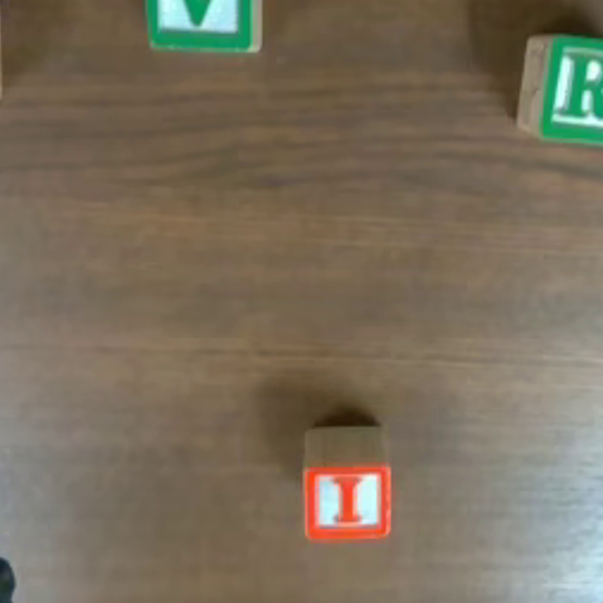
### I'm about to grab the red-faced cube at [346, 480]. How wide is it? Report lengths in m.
0.030 m

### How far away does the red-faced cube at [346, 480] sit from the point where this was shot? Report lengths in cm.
27.3 cm

